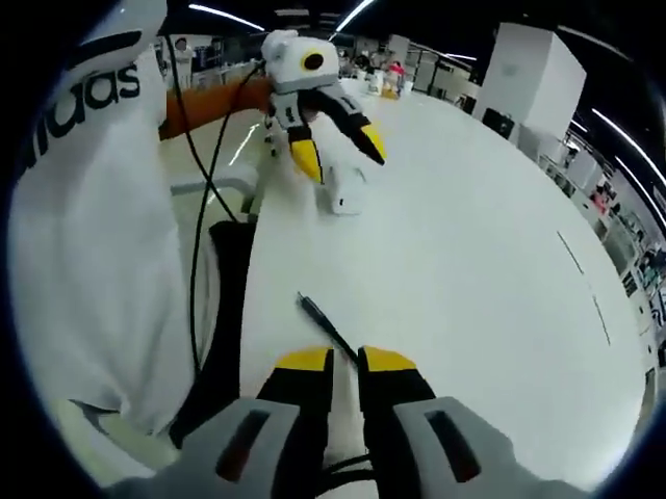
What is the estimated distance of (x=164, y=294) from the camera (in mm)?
173

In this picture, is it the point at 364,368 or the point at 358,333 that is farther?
the point at 358,333

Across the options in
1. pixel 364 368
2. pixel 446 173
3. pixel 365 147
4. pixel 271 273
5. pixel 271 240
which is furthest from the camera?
pixel 446 173

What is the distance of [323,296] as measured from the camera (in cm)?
16.4

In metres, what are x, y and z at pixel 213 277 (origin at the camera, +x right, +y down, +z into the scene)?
(-0.197, 0.036, 0.287)

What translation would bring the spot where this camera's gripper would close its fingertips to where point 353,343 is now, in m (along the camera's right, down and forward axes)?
(-0.006, 0.008, 0.017)

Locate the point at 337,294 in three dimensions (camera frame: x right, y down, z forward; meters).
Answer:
(-0.006, 0.032, 0.168)

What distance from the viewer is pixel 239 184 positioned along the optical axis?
39.6 cm

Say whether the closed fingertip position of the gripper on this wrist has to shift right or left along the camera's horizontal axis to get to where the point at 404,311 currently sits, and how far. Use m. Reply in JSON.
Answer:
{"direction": "right", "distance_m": 0.036}

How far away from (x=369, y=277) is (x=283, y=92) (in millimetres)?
231

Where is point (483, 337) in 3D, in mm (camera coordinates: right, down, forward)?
(123, 75, 157)

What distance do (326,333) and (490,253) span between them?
0.711ft

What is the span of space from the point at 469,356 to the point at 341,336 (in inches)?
4.24

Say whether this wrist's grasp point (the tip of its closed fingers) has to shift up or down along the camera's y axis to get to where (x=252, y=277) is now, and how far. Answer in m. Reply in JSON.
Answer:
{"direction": "up", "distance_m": 0.036}

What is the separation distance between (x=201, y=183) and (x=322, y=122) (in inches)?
11.54

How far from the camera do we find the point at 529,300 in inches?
7.46

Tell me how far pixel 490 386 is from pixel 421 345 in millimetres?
78

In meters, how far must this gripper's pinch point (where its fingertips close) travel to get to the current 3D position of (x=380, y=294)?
0.053

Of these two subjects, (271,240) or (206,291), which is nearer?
(271,240)

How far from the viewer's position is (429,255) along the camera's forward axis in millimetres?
208

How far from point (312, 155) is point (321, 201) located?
53mm

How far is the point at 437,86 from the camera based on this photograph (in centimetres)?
416.8

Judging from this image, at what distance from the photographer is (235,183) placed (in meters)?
0.393

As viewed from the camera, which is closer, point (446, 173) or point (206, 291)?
point (206, 291)

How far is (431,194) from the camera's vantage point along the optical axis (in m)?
0.284

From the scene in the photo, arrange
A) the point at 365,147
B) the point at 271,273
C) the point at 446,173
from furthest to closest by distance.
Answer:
the point at 446,173 → the point at 365,147 → the point at 271,273

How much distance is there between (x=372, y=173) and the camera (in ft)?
0.966
